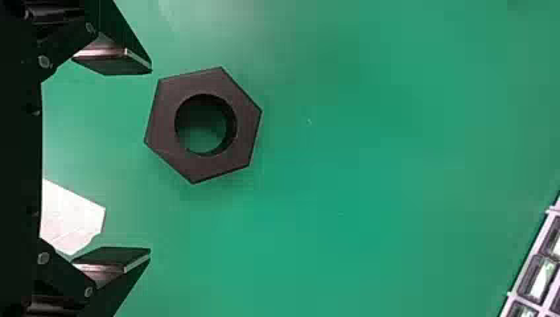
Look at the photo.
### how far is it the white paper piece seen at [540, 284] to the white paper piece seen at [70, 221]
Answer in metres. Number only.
0.646

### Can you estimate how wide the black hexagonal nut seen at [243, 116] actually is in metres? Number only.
0.085

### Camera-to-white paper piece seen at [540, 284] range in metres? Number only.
0.447

